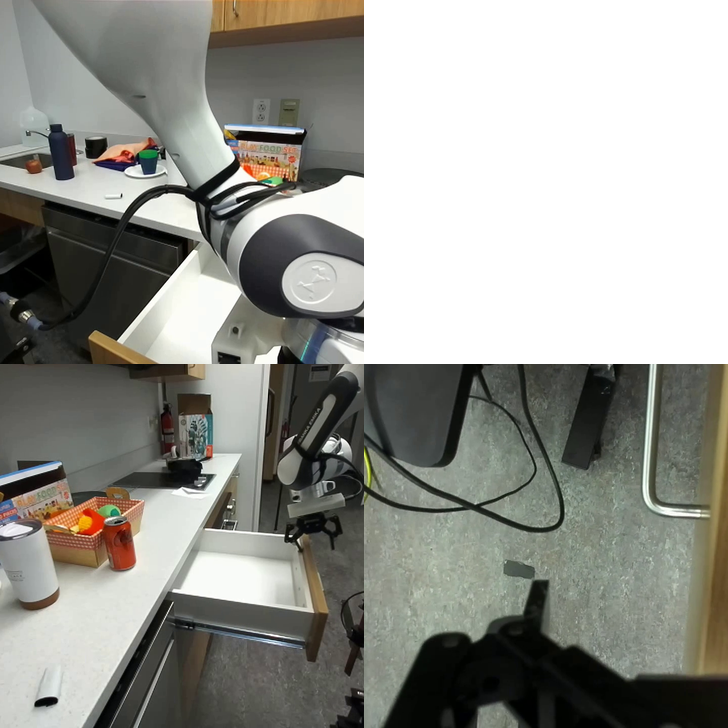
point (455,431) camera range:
25.9 centimeters
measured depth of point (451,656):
10.4 centimeters
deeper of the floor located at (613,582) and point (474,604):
point (474,604)
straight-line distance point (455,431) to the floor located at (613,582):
80.9 centimeters
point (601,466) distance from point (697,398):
27.7 centimeters
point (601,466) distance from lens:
96.4 centimeters
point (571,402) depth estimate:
97.8 centimeters
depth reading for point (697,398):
85.5 centimeters
